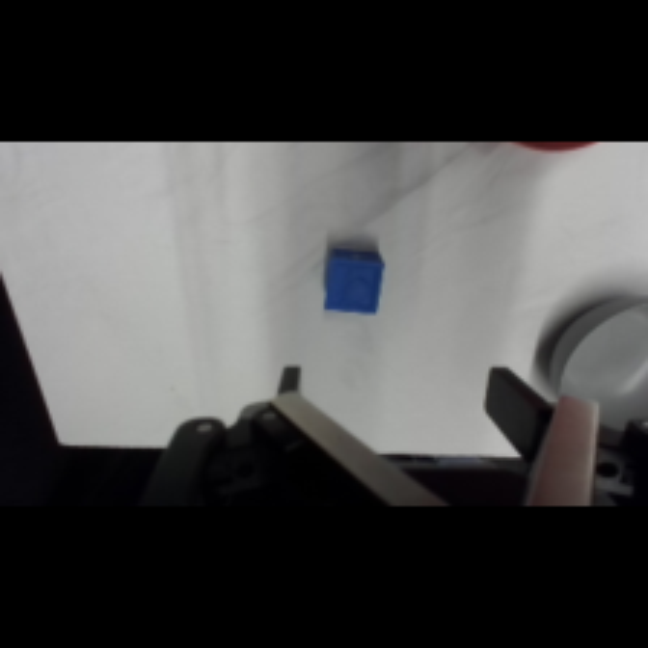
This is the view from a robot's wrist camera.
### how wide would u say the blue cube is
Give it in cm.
Around 5.4 centimetres, I'd say.

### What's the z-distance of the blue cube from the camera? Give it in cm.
The camera is 36.1 centimetres from the blue cube.

